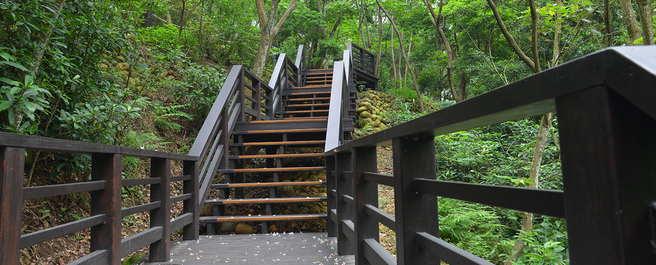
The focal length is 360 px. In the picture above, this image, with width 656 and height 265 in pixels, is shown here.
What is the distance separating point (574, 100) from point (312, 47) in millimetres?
15149

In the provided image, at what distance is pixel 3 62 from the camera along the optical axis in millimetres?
1899

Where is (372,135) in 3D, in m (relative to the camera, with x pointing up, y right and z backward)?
(-0.01, 0.22, -1.81)

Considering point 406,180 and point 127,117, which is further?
point 127,117

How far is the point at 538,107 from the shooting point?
2.20ft

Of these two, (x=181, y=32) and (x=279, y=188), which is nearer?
(x=279, y=188)

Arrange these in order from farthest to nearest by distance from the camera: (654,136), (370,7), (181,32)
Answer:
(370,7)
(181,32)
(654,136)

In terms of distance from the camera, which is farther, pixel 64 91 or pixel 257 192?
pixel 257 192

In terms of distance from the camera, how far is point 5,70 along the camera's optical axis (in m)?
2.29

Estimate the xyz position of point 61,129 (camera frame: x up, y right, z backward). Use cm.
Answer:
(3, -217, -289)

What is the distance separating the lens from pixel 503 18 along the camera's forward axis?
1141 cm

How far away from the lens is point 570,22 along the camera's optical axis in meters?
8.71

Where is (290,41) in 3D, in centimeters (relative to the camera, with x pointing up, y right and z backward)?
(374, -154, -1481)

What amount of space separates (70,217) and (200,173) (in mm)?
1237

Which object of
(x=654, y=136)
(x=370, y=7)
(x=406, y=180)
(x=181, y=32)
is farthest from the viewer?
(x=370, y=7)

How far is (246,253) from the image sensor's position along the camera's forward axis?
306cm

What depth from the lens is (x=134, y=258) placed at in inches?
110

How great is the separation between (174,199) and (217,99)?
67.4 inches

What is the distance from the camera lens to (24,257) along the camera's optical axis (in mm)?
2484

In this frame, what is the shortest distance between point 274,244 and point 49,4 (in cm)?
259

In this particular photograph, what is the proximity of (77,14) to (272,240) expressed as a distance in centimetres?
260

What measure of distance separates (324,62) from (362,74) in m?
6.09

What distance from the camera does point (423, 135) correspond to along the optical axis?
129 centimetres
